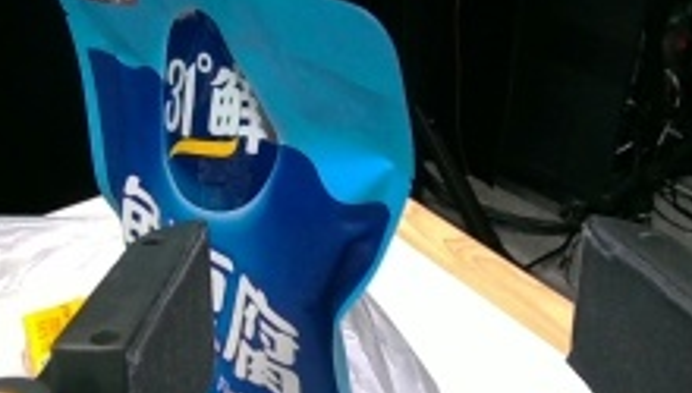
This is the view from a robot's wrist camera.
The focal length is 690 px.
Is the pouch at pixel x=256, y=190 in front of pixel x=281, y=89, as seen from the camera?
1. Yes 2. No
2. No
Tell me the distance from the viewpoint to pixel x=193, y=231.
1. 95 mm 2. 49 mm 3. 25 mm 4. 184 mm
1. 95 mm
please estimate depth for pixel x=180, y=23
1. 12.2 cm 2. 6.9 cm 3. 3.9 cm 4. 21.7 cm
4. 21.7 cm
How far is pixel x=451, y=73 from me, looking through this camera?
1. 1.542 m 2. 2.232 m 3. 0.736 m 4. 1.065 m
1. 1.542 m
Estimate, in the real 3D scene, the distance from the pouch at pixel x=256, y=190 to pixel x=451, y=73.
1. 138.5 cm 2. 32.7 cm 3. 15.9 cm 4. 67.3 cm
1. 138.5 cm
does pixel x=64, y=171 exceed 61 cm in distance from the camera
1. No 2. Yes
2. Yes
